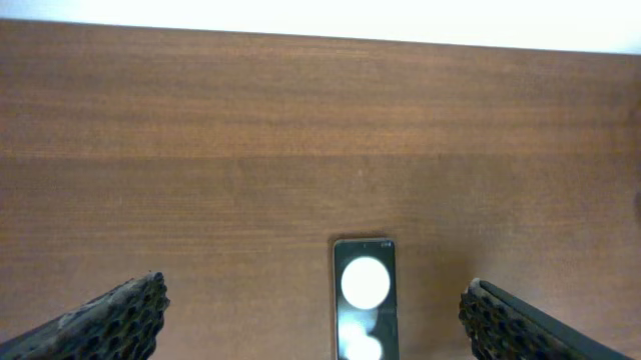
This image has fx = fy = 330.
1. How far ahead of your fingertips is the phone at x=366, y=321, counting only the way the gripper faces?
Looks like 18.3 cm.
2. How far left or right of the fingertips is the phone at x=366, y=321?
My estimate is 5.0 cm to the right.
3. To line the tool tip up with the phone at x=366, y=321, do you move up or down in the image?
Needs to go down.
